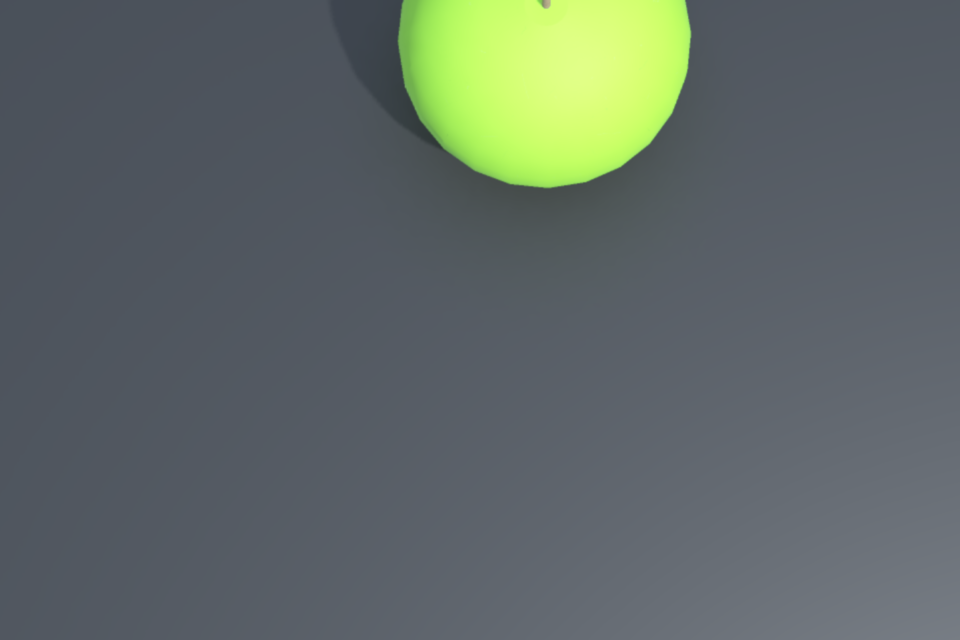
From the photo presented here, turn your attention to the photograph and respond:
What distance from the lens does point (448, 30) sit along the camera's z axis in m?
0.787

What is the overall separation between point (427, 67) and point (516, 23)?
3.0 centimetres

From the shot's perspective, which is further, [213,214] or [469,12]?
[213,214]

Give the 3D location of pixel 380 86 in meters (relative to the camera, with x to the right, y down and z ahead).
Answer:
(-0.029, -0.069, 0.854)

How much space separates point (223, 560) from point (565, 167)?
0.495ft

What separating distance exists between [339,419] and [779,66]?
16.6 cm

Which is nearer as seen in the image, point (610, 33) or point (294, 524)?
point (610, 33)

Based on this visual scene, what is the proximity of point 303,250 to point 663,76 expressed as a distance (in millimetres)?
123

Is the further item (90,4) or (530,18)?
(90,4)

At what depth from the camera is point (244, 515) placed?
833 mm

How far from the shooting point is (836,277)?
84.4 centimetres

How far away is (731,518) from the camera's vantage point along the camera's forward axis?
832 mm

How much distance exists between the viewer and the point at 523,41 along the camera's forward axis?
77.9 centimetres

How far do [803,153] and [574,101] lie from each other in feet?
0.319

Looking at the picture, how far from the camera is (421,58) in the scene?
0.796 metres

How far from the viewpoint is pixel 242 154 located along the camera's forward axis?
0.851m

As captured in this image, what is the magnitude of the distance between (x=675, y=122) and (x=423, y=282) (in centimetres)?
8.8

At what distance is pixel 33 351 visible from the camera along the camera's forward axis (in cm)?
84.1

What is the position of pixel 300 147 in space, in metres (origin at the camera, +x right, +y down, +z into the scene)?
(-0.053, -0.051, 0.851)

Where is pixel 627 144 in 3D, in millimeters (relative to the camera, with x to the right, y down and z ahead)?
(41, -49, 801)

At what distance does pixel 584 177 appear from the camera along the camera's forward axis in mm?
809
